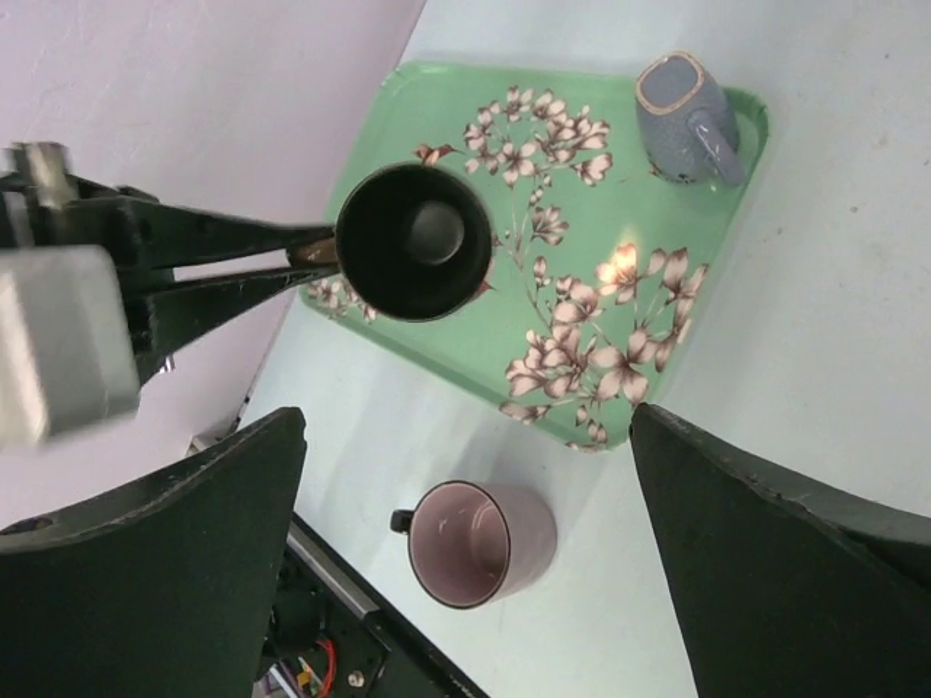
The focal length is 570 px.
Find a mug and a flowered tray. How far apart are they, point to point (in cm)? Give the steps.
Mug: pixel (480, 538), depth ≈ 48.1 cm
Flowered tray: pixel (573, 327), depth ≈ 48.3 cm
Offset in the image plane ≈ 19.5 cm
Depth offset = 48.3 − 48.1 = 0.2 cm
Distance = √(offset in the image plane² + depth offset²) = √(19.5² + 0.2²) = 19.5 cm
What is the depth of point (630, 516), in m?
0.429
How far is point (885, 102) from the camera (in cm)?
39.1
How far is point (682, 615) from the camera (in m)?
0.117
